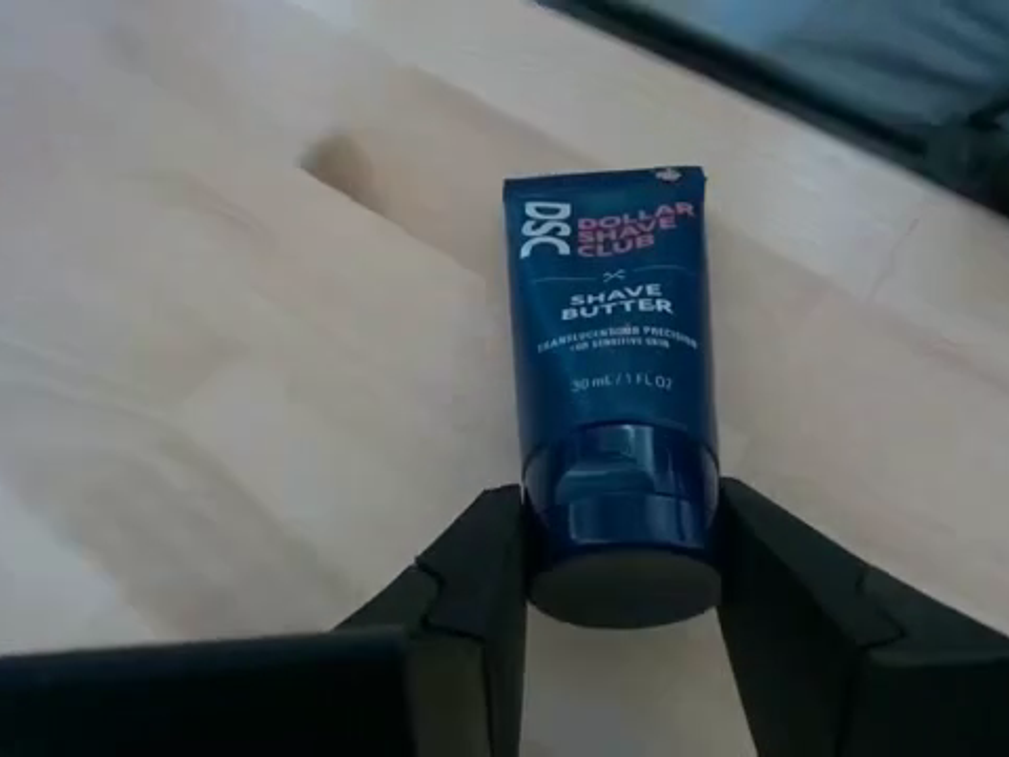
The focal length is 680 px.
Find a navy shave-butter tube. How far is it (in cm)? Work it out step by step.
Position in the image: (606, 240)
Opposite edges: (603, 172), (625, 628)
Apparent size = sqrt((625 - 603)**2 + (628 - 172)**2) = 457 px
Actual size ~ 8.0 cm
Depth = focal length * actual size / apparent size = 680 * 8.0 / 457 = 11.9 cm
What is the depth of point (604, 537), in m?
0.089
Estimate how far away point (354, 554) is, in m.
0.123
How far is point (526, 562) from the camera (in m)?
0.077
